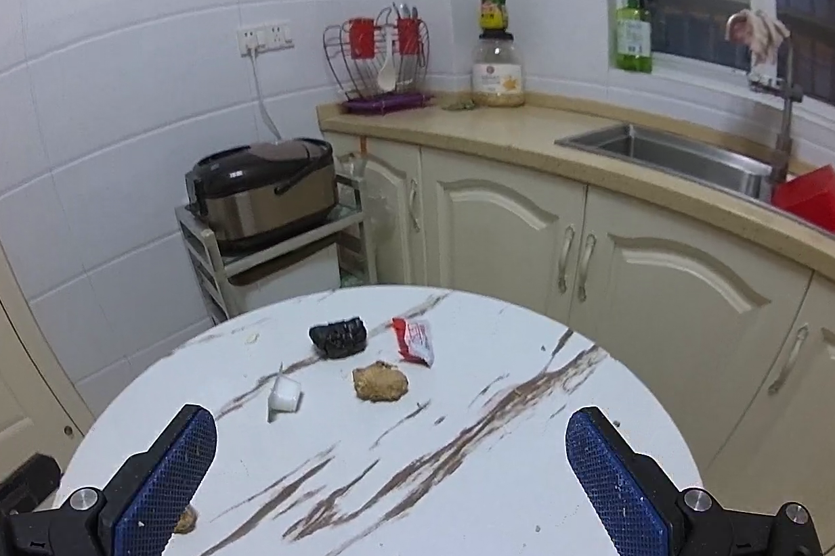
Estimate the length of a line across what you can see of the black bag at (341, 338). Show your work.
Physical span ~ 5.6 cm
Edges: (313, 345), (367, 332)
Span in pixels = sqrt((367 - 313)**2 + (345 - 332)**2) = 56 px
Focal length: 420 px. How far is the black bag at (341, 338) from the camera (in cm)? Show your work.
Distance = focal length * physical span / span in pixels = 420 * 5.6 / 56 = 42.0 cm
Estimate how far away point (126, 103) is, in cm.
85.6
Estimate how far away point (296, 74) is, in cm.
112.8
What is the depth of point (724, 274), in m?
0.519
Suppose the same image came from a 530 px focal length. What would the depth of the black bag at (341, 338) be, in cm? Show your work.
Distance = focal length * physical span / span in pixels = 530 * 5.6 / 56 = 53.0 cm
